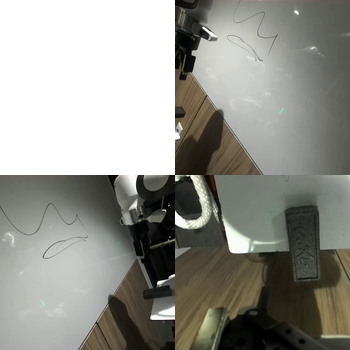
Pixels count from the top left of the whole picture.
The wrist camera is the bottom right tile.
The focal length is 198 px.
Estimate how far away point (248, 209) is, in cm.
32.6
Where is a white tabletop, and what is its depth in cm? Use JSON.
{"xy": [347, 226], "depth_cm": 32.3}
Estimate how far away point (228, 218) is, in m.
0.34
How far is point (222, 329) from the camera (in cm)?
9.8
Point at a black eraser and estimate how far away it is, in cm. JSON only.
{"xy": [304, 244], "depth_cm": 30.7}
